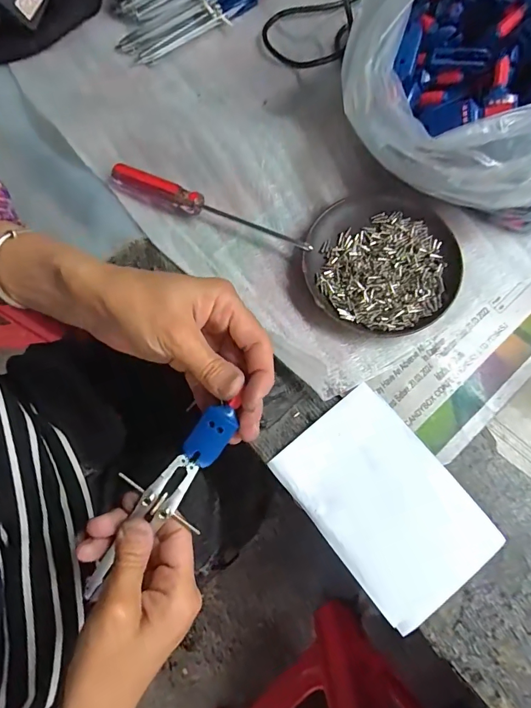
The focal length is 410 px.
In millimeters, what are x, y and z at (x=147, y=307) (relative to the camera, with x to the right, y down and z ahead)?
(-68, -27, 238)

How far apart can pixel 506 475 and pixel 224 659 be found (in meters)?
0.766

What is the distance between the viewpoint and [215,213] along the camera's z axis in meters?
0.342

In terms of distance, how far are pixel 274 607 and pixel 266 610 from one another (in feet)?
0.053

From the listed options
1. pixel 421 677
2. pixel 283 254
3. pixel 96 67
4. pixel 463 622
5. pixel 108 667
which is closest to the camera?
pixel 108 667

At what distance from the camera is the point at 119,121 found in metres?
0.371

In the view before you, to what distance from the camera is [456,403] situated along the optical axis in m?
0.304

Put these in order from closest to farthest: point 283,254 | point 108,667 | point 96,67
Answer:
point 108,667 → point 283,254 → point 96,67

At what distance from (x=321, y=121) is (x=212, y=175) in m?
0.106

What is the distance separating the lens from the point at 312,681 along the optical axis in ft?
2.107

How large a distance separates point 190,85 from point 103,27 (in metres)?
0.118

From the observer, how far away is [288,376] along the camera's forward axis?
29.7cm

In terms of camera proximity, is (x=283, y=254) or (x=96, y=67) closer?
(x=283, y=254)

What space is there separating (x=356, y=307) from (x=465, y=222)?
0.390 feet

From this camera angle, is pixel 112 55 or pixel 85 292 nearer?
pixel 85 292

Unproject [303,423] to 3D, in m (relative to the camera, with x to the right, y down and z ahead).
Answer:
(0.028, 0.051, 0.307)

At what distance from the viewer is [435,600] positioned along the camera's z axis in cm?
26.7

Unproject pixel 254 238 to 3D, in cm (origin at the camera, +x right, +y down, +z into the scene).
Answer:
(-0.9, -9.6, 34.3)

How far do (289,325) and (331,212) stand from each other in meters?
0.096

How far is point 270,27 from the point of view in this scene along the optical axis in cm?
39.6

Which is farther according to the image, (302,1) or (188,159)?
(302,1)

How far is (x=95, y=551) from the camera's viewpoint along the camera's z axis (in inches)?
10.13

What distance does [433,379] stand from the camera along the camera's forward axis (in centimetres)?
30.9
